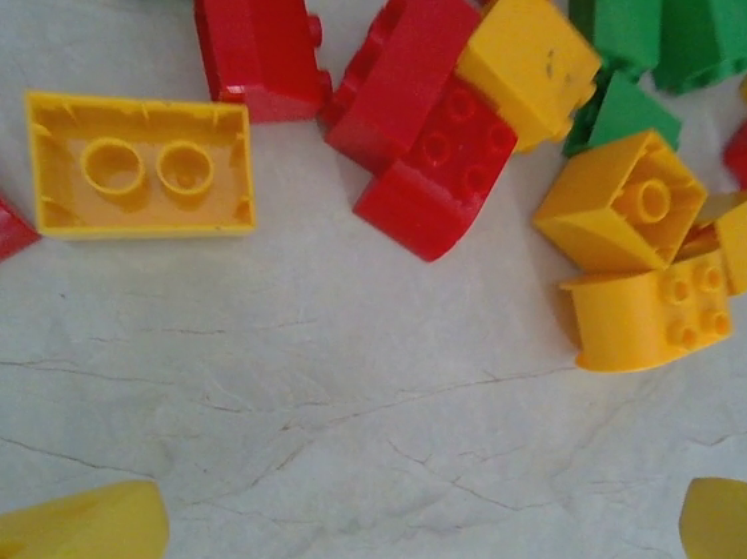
how to center the jaws on the yellow brick at x=525, y=55? left or right, up or down, how much
I need it in meters. Leave out the unit. Use signs: + is left and up.
Answer: -0.031, +0.073
Say how the jaws should travel, in their own frame, to arrive at the green brick at x=717, y=29. I need it in meters. Leave out the unit. Count left and up and forward as positive.
Answer: -0.108, +0.082, +0.145
